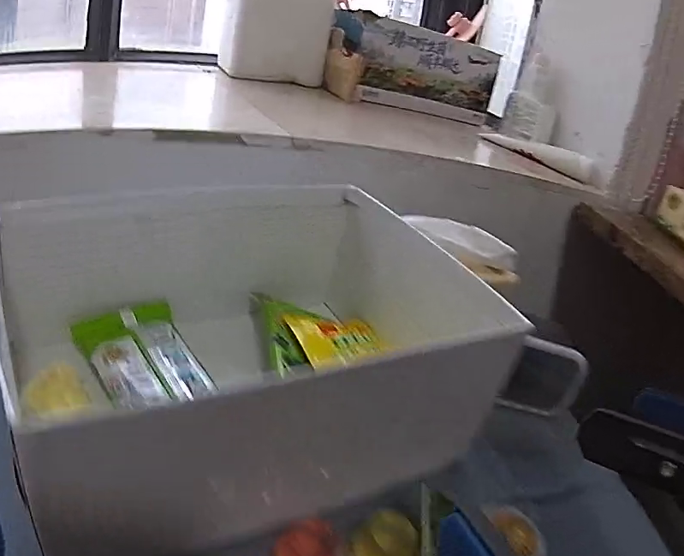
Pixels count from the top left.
The camera's distance to the spot at pixel (655, 528) comes out to 34.6 centimetres.
Of the spot at pixel (611, 230) and the spot at pixel (330, 205), the one in front from the camera's view is the spot at pixel (330, 205).
The spot at pixel (530, 237) sits 74.7 centimetres from the camera.
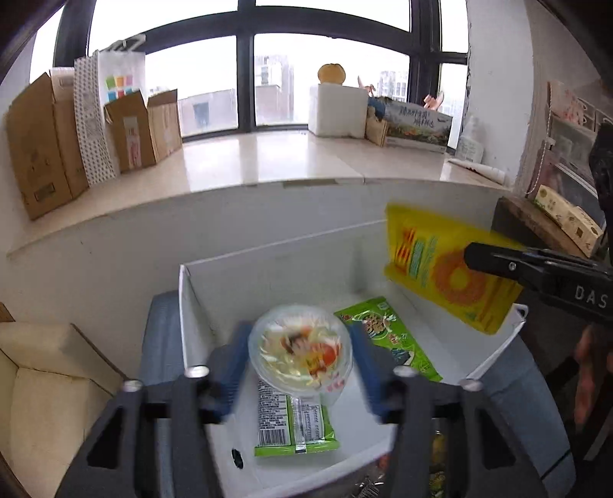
The camera's distance to the spot at pixel (150, 109) comes out to 39.4 centimetres.
Of the spot at pixel (378, 360) and the spot at pixel (189, 346), the one in front from the camera's view is the spot at pixel (378, 360).
The spot at pixel (260, 314) sits 28.7 centimetres from the camera.
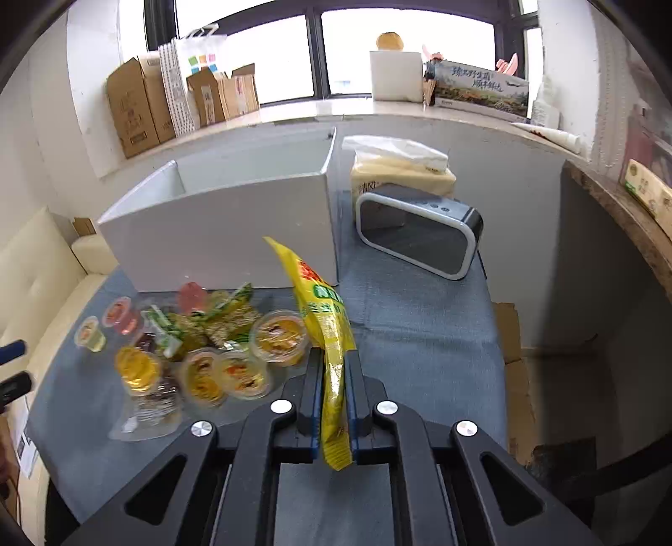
The camera's distance to the spot at pixel (452, 342) comes out to 20.1 centimetres.
Of the spot at pixel (143, 332) and the spot at pixel (321, 104), the one in front from the camera's view is the spot at pixel (143, 332).
The spot at pixel (208, 416) sits 17.3 centimetres from the camera.
